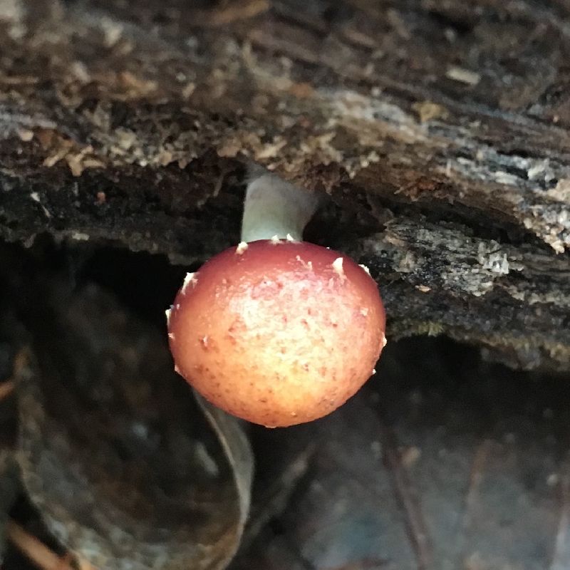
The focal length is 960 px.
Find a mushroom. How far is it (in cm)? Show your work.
Pixel: (278, 316)
Endpoints: (276, 425), (278, 177)
Apparent span = √((278 - 276)² + (425 - 177)²) = 248 px
Actual span ≈ 3.2 cm
Distance = focal length · actual span / apparent span = 960 · 3.2 / 248 = 12.4 cm
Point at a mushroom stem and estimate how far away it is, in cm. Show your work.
Pixel: (276, 209)
Endpoints: (244, 212), (318, 204)
Apparent span = √((318 - 244)² + (212 - 204)²) = 74 px
Actual span ≈ 1.1 cm
Distance = focal length · actual span / apparent span = 960 · 1.1 / 74 = 14.3 cm
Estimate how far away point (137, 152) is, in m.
0.12
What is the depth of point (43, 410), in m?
0.18
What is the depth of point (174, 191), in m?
0.14
